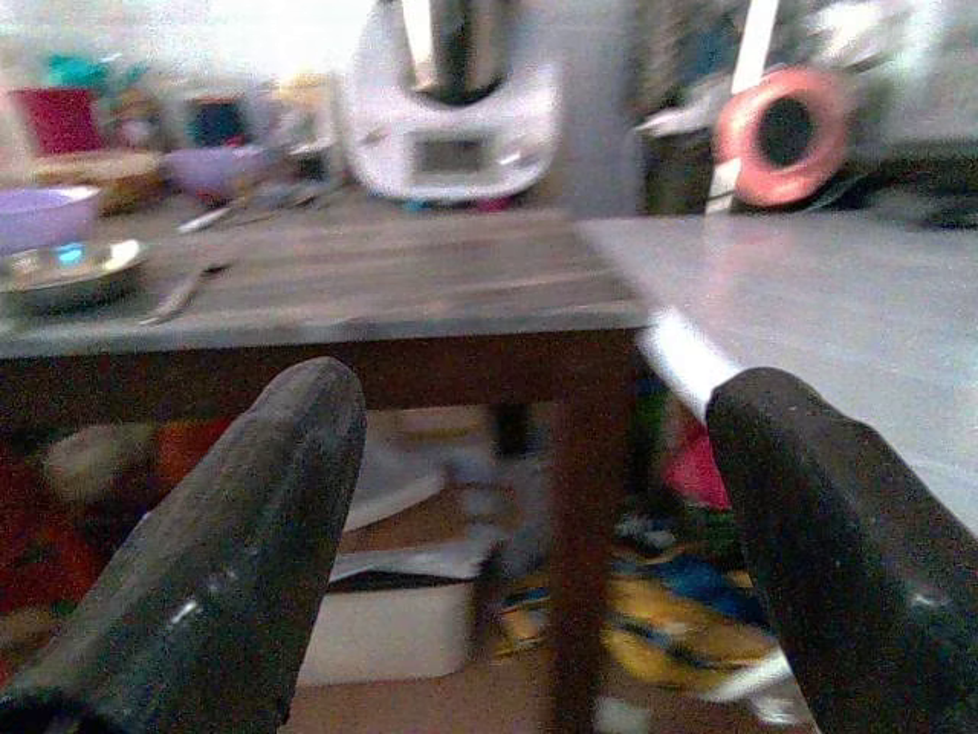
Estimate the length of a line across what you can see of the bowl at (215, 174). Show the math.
Physical size: about 11.8 cm
Edges: (172, 177), (262, 172)
Size in pixels = sqrt((262 - 172)^2 + (177 - 172)^2) = 90 px
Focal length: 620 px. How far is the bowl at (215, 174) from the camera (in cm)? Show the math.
Depth = focal length * physical size / size in pixels = 620 * 11.8 / 90 = 81.3 cm
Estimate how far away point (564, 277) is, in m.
0.514
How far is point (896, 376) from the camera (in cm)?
33.1
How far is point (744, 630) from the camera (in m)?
0.818
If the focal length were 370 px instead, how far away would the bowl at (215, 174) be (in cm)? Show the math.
Depth = focal length * physical size / size in pixels = 370 * 11.8 / 90 = 48.5 cm
